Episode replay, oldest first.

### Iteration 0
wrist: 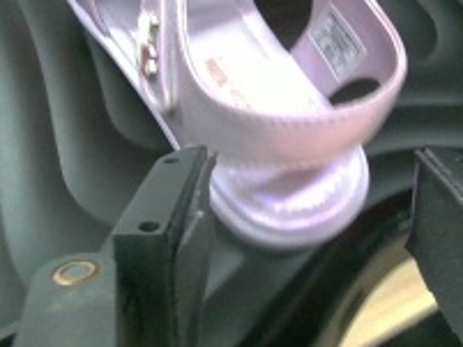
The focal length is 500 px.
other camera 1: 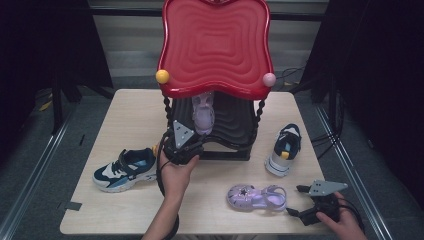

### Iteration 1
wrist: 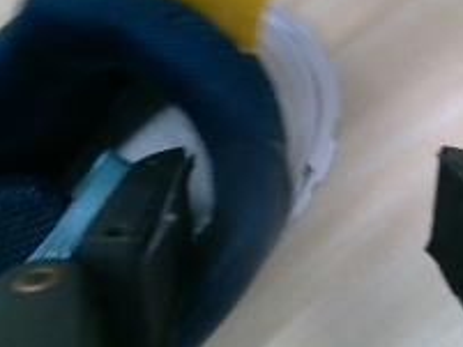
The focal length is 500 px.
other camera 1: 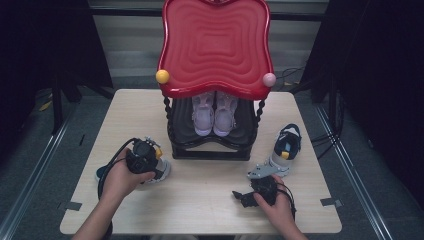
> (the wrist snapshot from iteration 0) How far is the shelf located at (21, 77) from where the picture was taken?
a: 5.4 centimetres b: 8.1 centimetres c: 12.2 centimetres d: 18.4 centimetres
d
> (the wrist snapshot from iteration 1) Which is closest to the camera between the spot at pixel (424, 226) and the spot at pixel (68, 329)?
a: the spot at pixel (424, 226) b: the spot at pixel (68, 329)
b
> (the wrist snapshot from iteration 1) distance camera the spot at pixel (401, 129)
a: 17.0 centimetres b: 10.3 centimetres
a
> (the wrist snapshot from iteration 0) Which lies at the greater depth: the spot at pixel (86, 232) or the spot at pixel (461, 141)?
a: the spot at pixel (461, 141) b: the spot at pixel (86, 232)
a
